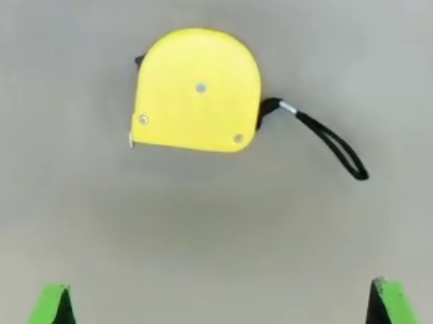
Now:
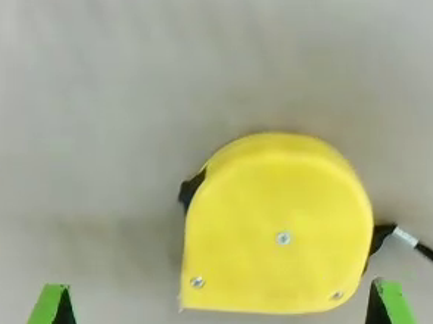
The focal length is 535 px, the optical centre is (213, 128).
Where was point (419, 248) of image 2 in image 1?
[299, 116]
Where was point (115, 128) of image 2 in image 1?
[98, 24]
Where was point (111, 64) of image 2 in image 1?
out of view
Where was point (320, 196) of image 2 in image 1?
[224, 61]
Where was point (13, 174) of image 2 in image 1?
[26, 55]
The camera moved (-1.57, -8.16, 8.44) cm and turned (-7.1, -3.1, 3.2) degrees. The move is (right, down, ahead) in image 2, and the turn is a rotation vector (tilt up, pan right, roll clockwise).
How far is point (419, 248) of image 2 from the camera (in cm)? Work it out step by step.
Match in image 1: (299, 116)
Lens distortion: too large to triangulate
Depth by eye ≈ 17.7 cm
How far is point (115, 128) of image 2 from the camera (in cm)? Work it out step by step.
Match in image 1: (98, 24)
Lens distortion: small
Corrected for the turn = (98, 24) rotated by (7.1, 3.1, -3.2) degrees = (117, -39)
Parallax in y = -39 − 128 = -167 px
Pixels from centre = -39 − 128 = -167 px
Depth = (focal length × move down − pixels from centre × move ahead) ÷ parallax = (535 × (-8.16) − (-167) × 8.44) ÷ (-167) = (-4365.6 − (-1409.48)) ÷ (-167) = -2956.12 ÷ (-167) = 17.7 cm
